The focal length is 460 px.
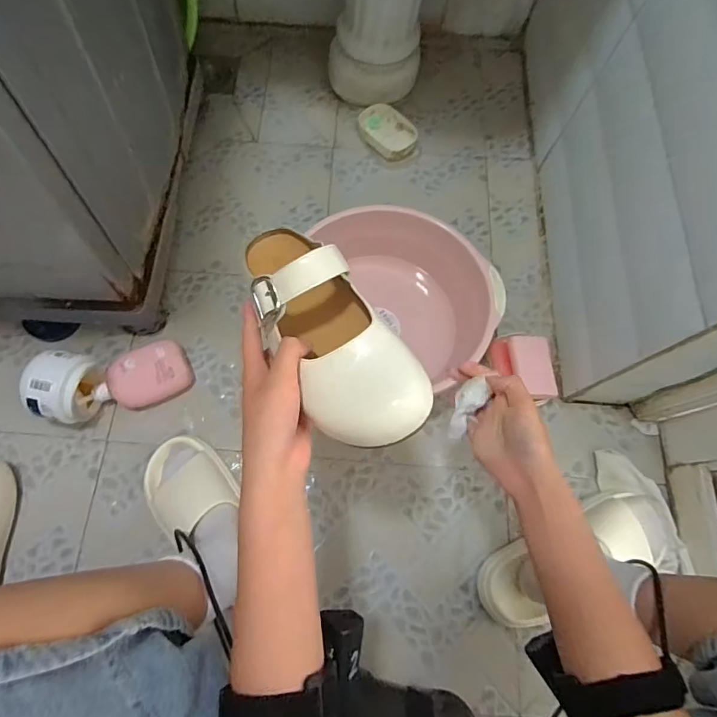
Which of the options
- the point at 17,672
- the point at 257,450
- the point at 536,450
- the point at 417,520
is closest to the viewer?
the point at 17,672

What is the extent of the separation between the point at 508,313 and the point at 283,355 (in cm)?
60.2

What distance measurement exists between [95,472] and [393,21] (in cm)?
90.0

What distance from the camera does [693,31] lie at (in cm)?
53.0

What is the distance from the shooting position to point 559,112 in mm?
854

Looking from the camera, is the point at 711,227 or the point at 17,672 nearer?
the point at 17,672

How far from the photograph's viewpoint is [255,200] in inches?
33.87

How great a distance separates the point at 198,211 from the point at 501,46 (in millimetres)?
795

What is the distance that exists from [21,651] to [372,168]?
87.2 centimetres

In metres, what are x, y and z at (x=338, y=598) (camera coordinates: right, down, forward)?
(-0.030, 0.332, 0.655)

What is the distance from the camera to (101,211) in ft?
1.781

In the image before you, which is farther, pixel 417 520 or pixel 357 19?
pixel 357 19

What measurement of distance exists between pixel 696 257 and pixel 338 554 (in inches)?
22.61

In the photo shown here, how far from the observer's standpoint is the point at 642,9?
24.48 inches

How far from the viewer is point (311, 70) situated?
0.998m

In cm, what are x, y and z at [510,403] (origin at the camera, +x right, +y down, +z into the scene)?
(14.1, 4.2, 44.8)

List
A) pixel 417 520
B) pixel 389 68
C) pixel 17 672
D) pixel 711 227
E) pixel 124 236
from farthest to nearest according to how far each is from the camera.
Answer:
pixel 389 68 > pixel 417 520 > pixel 124 236 > pixel 711 227 > pixel 17 672

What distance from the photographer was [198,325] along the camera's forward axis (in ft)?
2.564

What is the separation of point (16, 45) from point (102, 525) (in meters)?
0.591

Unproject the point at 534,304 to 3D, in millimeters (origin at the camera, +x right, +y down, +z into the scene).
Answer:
(308, -96, 836)

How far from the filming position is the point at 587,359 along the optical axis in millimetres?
715

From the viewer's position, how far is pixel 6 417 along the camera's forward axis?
2.280ft

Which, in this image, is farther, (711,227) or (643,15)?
(643,15)
